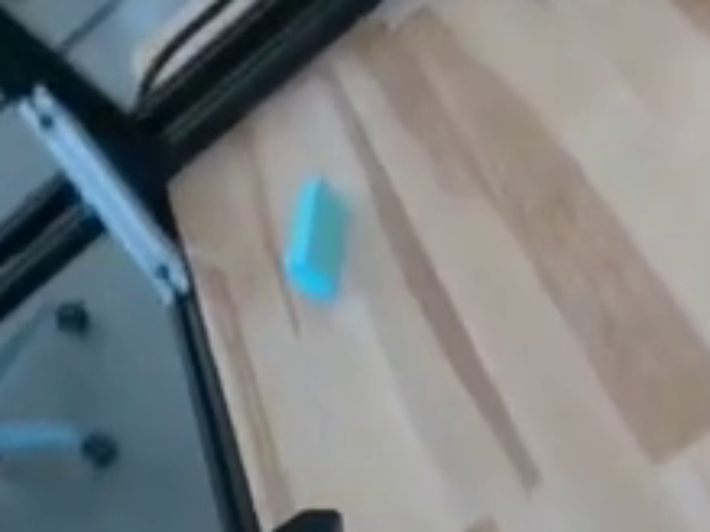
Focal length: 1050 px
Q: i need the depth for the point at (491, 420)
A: 481 millimetres
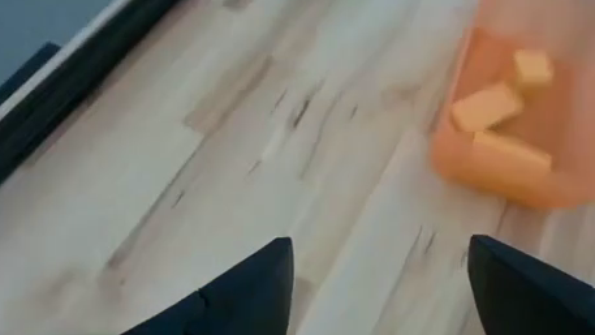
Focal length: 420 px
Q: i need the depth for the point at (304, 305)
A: 284 millimetres
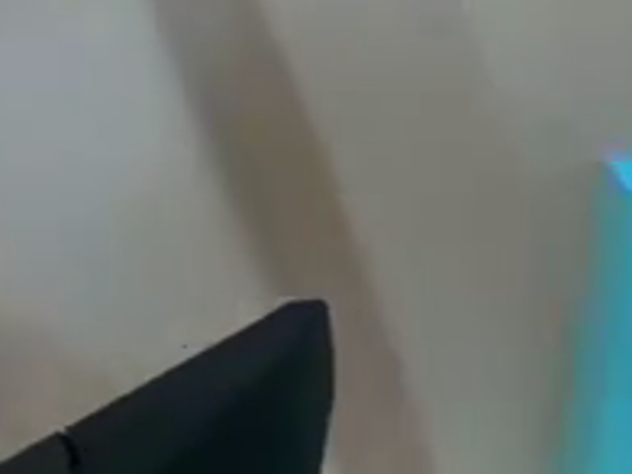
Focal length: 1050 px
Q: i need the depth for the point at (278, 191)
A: 173 millimetres
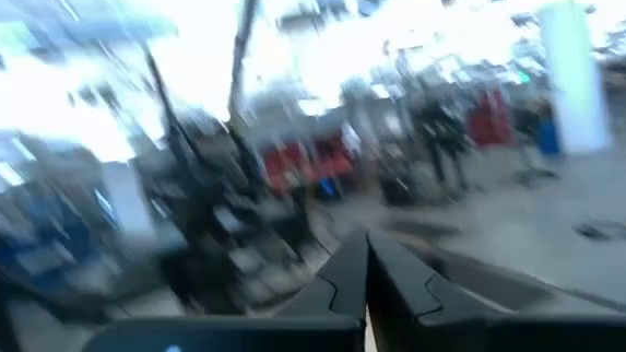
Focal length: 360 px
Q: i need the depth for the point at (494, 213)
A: 3355 millimetres
